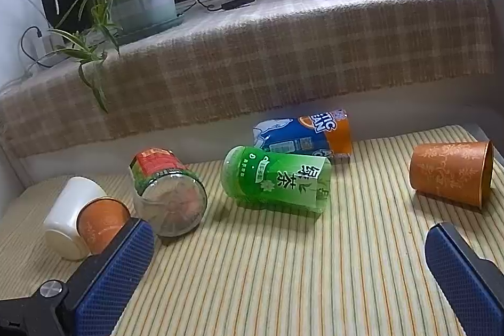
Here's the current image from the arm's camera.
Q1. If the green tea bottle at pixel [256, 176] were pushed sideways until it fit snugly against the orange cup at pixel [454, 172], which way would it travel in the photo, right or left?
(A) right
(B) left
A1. (A)

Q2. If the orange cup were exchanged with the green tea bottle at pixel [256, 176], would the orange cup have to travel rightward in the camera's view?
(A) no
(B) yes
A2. (A)

